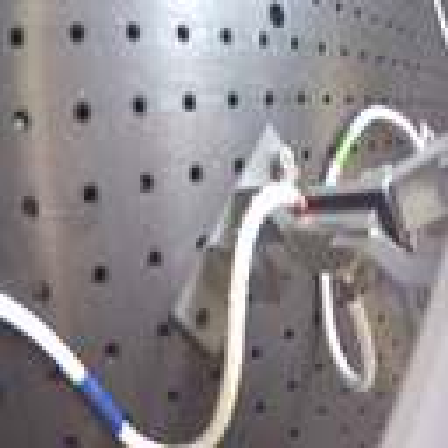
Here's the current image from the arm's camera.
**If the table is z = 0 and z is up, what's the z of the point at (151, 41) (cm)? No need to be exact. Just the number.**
0

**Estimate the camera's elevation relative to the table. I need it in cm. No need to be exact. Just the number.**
14

